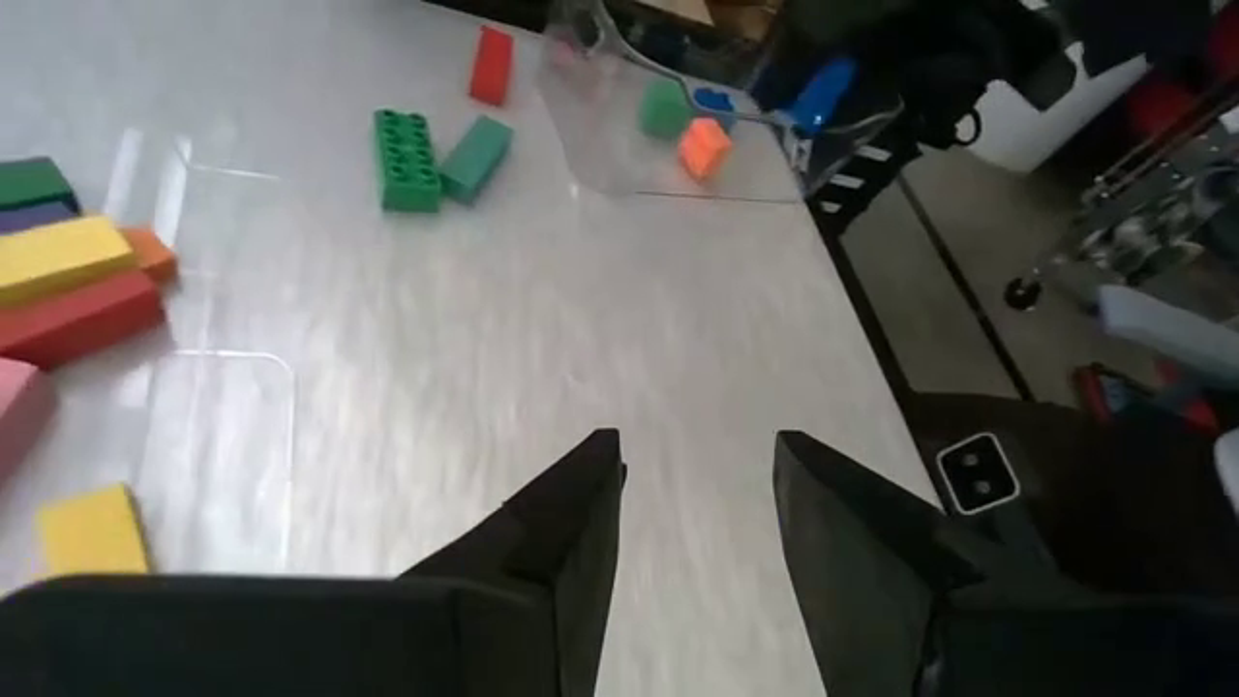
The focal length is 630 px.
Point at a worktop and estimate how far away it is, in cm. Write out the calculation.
Location: (639, 291)
Edges: (124, 348), (870, 348)
Apparent span = 870 - 124 = 746 px
Real span: about 44.8 cm
Distance from the camera = focal length * real span / apparent span = 630 * 44.8 / 746 = 37.8 cm
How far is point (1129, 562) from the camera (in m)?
0.706
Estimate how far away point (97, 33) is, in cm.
35.4
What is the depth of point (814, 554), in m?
0.084
